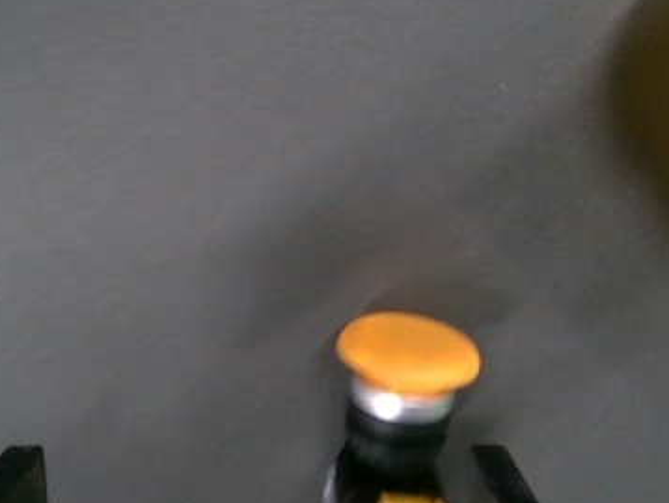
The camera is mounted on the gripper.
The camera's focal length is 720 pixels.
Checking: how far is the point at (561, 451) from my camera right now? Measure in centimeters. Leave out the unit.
23.7

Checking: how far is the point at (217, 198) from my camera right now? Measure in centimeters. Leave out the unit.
20.6

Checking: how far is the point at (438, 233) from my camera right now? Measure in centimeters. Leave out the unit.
21.5

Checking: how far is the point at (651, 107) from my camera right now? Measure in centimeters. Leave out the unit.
20.8

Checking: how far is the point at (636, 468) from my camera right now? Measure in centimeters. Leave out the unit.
24.1

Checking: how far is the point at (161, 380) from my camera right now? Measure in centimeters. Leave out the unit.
21.9

